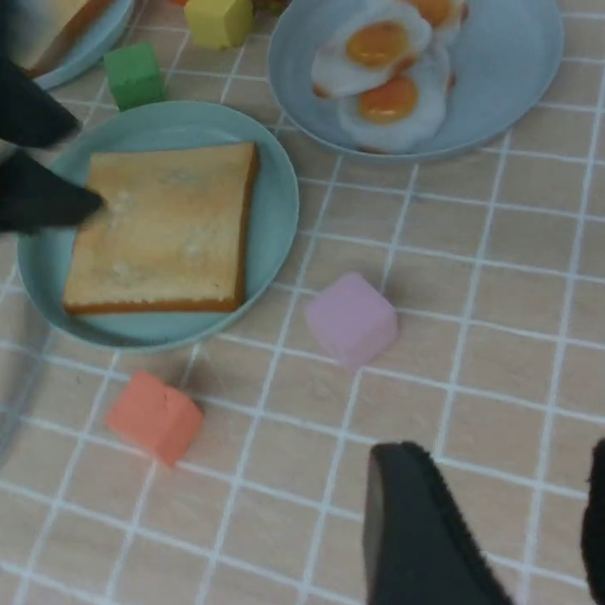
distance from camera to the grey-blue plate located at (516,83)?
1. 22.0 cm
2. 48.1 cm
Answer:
2
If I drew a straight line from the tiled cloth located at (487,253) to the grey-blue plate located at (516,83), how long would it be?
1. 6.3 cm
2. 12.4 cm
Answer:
2
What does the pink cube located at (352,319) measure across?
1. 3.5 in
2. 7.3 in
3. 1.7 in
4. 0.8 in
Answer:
3
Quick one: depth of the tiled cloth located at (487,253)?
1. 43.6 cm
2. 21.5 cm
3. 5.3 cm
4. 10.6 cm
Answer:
1
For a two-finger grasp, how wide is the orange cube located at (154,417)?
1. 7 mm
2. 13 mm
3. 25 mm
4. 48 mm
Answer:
4
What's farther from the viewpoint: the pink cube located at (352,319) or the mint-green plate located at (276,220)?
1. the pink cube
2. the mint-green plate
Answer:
2
